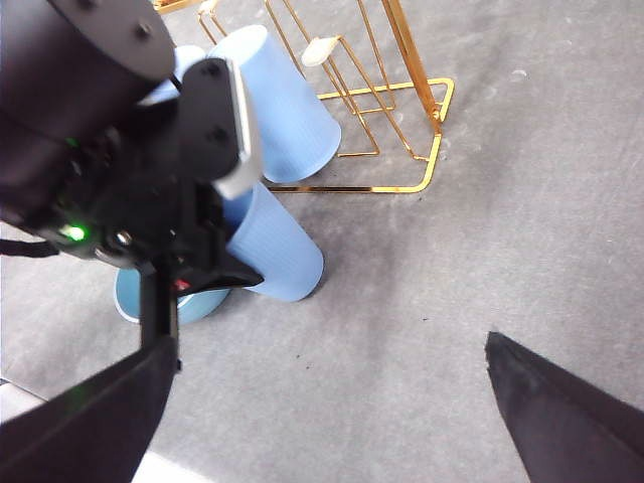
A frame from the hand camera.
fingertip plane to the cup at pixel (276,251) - 0.181 m.
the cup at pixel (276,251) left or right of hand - Left.
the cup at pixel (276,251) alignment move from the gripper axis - Left: 0.037 m; down: 0.047 m.
